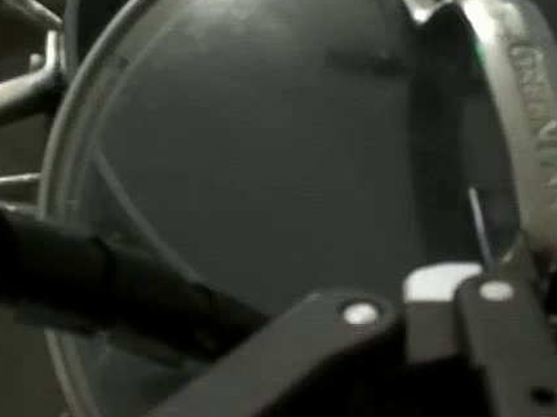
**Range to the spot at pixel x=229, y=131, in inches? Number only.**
7.8

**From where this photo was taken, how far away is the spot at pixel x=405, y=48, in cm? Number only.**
20.6

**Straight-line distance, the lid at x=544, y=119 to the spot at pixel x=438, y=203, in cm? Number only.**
4.5

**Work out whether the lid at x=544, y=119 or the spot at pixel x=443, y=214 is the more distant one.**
spot at pixel x=443, y=214

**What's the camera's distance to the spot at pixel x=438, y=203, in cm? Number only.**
19.6

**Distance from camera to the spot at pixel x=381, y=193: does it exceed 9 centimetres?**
Yes

